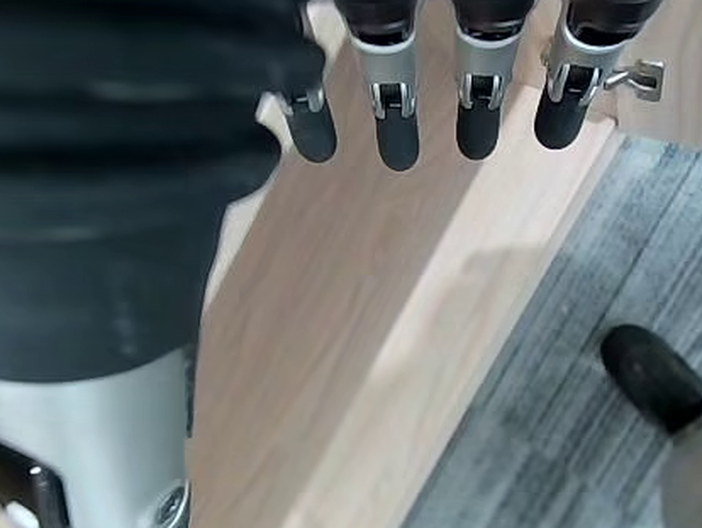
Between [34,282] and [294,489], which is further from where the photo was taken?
[294,489]

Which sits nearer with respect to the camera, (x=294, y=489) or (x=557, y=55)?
(x=557, y=55)

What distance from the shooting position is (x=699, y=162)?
21.32 inches

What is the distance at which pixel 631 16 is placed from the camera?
10.9cm

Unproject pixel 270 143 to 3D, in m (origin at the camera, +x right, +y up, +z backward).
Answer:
(-0.010, 0.015, -0.068)

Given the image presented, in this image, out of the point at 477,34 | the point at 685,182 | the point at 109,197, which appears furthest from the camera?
the point at 685,182

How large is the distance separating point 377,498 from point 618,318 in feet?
1.032

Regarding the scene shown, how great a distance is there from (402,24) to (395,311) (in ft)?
1.524

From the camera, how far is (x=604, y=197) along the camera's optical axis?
22.57 inches

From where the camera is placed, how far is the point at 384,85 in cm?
15.1

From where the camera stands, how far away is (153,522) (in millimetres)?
80

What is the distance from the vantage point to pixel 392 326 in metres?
0.572

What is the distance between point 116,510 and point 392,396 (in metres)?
0.509

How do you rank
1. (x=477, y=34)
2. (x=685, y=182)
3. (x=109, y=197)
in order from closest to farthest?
(x=109, y=197) < (x=477, y=34) < (x=685, y=182)

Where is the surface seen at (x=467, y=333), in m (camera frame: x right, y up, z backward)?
(0.118, -0.071, -0.542)

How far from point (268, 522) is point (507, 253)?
39.5cm

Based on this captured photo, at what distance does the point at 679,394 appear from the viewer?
19.57 inches

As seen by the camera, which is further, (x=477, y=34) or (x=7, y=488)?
(x=477, y=34)

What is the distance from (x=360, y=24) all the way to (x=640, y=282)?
0.522m

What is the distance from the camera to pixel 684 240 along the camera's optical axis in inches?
21.17

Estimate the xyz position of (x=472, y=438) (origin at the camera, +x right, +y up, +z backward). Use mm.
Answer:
(135, -195, -594)

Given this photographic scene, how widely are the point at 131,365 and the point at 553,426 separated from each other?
578 mm

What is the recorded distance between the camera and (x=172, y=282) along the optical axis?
6.0 centimetres
